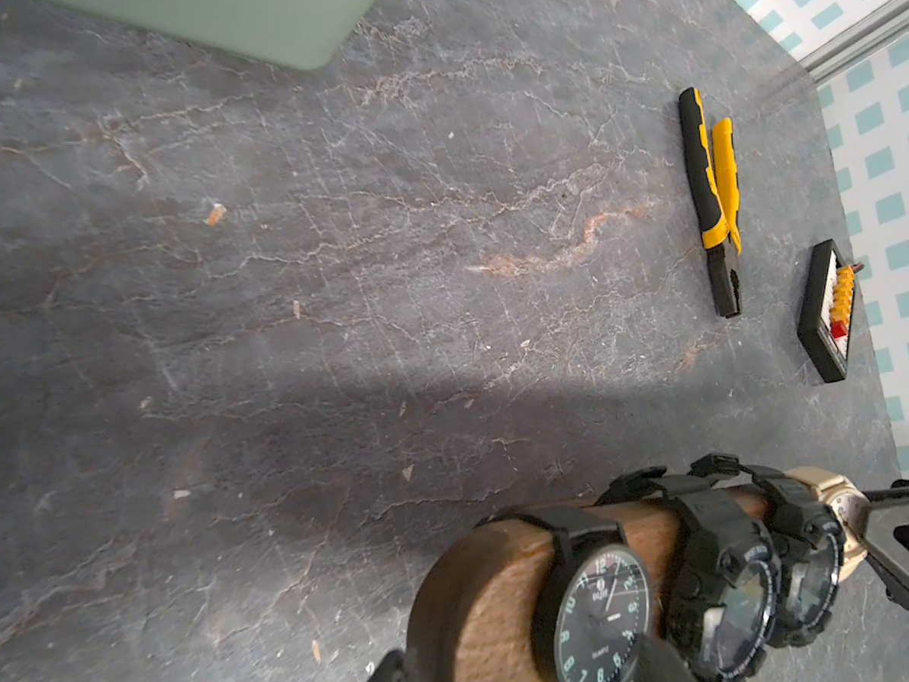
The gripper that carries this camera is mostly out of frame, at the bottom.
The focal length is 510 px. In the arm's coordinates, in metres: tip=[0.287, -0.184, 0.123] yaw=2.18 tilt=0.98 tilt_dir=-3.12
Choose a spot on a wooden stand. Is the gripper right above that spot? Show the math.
Wooden stand: pixel (469, 650)
Going straight down, the gripper lands at: (445, 654)
Error right in the picture ≈ 0.006 m
Error up in the picture ≈ 0.001 m
Picture right, in the arm's axes = (cos(yaw), sin(yaw)) = (cos(2.18), sin(2.18)) = (-0.572, 0.820)
Picture up, in the arm's axes = (-sin(yaw), cos(yaw)) = (-0.820, -0.572)
Move = error right · picture right + error up · picture up = 0.006 · (-0.572, 0.820) + 0.001 · (-0.820, -0.572) = (-0.004, 0.004) m
New position = tip + move = (0.287, -0.184) + (-0.004, 0.004) = (0.283, -0.180) m
Length of the move = √((-0.004)² + 0.004²) = 0.006 m
Lined up (within 0.02 m)? 0.006 < 0.02, so yes
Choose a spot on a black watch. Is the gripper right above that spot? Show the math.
Black watch: pixel (591, 615)
Going straight down, the gripper lands at: (445, 654)
Error right in the picture ≈ 0.040 m
Error up in the picture ≈ 0.006 m
Picture right, in the arm's axes = (cos(yaw), sin(yaw)) = (cos(2.18), sin(2.18)) = (-0.572, 0.820)
Picture up, in the arm's axes = (-sin(yaw), cos(yaw)) = (-0.820, -0.572)
Move = error right · picture right + error up · picture up = 0.040 · (-0.572, 0.820) + 0.006 · (-0.820, -0.572) = (-0.028, 0.029) m
New position = tip + move = (0.287, -0.184) + (-0.028, 0.029) = (0.259, -0.155) m
Length of the move = √((-0.028)² + 0.029²) = 0.040 m
Lined up (within 0.02 m)? 0.040 ≥ 0.02, so no
